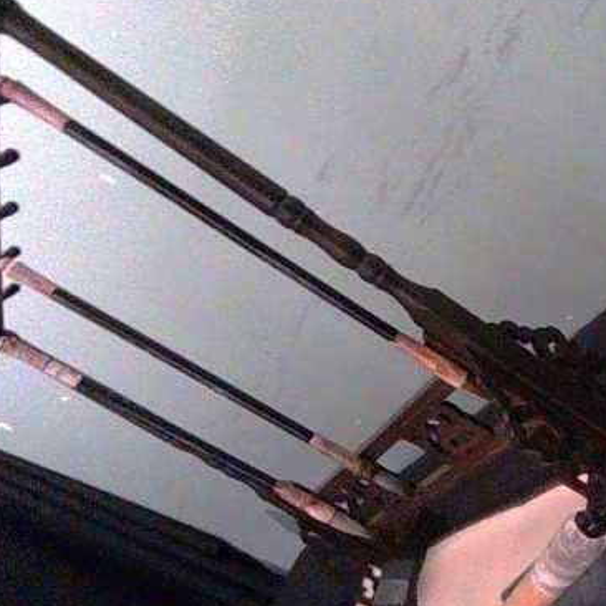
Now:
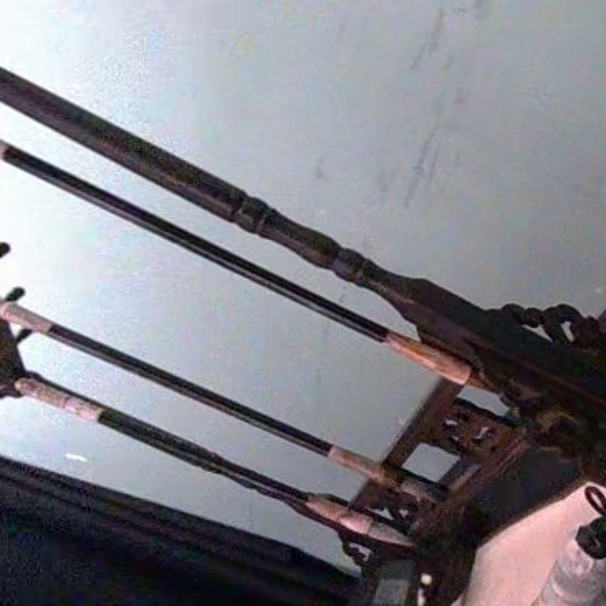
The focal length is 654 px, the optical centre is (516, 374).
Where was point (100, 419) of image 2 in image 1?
[78, 386]
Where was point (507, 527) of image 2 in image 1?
[464, 527]
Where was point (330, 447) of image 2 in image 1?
[312, 435]
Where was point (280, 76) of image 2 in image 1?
[302, 83]
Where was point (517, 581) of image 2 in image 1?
[470, 579]
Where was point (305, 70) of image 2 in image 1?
[327, 81]
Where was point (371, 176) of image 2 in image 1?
[373, 186]
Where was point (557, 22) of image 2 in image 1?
[569, 76]
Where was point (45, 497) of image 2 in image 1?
out of view
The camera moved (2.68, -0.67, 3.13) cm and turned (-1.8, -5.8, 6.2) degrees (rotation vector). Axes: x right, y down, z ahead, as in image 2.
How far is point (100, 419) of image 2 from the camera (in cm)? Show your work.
Same point in image 1: (78, 386)
Lens distortion: small
With the camera's turn undone = (78, 386) rotated by (1.8, 5.8, -6.2) degrees = (171, 406)
Disparity in x = 171 - 100 = 71 px
Pixels from centre = 171 - 516 = -345 px
Depth = (focal length * move right - pixels from centre * move ahead) / disparity = (654 * 2.68 - (-345) * 3.13) / 71 = (1752.72 - (-1079.85)) / 71 = 2832.57 / 71 = 39.9 cm
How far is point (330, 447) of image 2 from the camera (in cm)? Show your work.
Same point in image 1: (312, 435)
Lens distortion: small
With the camera's turn undone = (312, 435) rotated by (1.8, 5.8, -6.2) degrees = (389, 431)
Disparity in x = 389 - 330 = 59 px
Pixels from centre = 389 - 516 = -127 px
Depth = (focal length * move right - pixels from centre * move ahead) / disparity = (654 * 2.68 - (-127) * 3.13) / 59 = (1752.72 - (-397.51)) / 59 = 2150.23 / 59 = 36.4 cm
